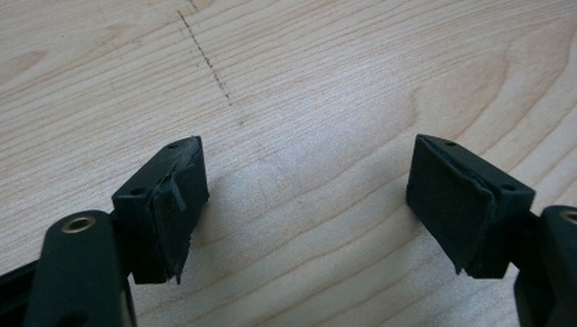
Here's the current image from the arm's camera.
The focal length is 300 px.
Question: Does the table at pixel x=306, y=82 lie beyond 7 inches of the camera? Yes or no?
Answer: no

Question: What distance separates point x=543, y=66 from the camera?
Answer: 5.5 inches

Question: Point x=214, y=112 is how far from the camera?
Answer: 5.0 inches

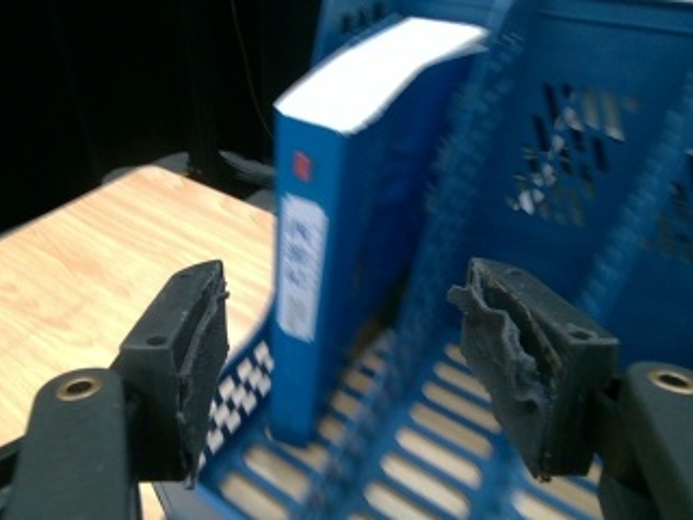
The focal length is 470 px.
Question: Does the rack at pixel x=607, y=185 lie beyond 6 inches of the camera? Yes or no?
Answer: yes

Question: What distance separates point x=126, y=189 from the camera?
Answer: 22.6 inches

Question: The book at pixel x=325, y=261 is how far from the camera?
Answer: 8.4 inches

